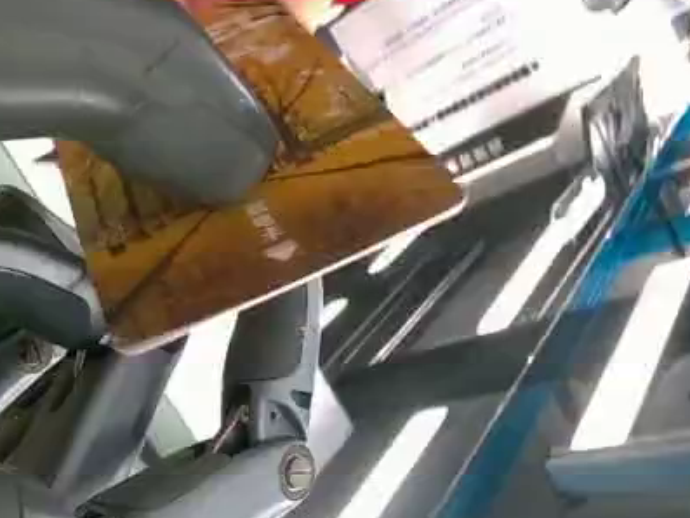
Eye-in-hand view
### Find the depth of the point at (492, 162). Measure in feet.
23.4

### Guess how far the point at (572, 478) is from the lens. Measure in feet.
8.8

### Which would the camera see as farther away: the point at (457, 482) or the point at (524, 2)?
point at (524, 2)

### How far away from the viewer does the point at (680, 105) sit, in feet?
20.7

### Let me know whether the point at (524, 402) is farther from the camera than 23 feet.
no

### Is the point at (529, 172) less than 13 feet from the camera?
no

